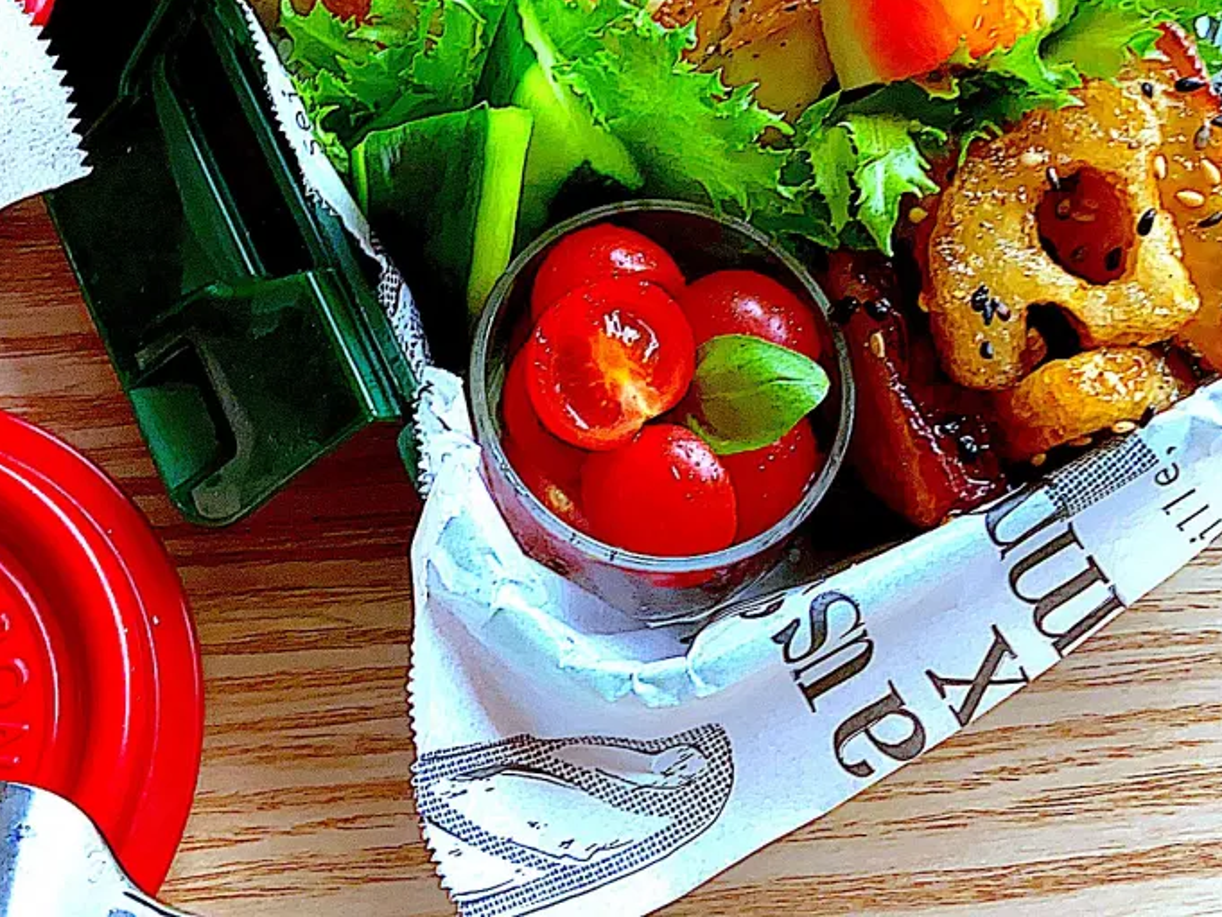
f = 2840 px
Camera-to-spot at pixel (x=865, y=350) range?
1: 27.6 cm 2: 43.7 cm
2
Is the gap between the camera and the clear plastic cup near (x=616, y=562) smaller than 20 cm?
1: No 2: Yes
1
What's the straight distance from the clear plastic cup near (x=616, y=562) over to the spot at pixel (x=234, y=266)?
1: 2.8 cm 2: 4.7 cm 3: 13.0 cm 4: 7.8 cm
4
Camera-to-spot at pixel (x=1057, y=366) range?
1: 29.5 cm 2: 42.5 cm
2
Report the depth value at the spot at pixel (x=675, y=420).
1: 81.8 cm 2: 58.4 cm 3: 29.7 cm 4: 41.7 cm
4
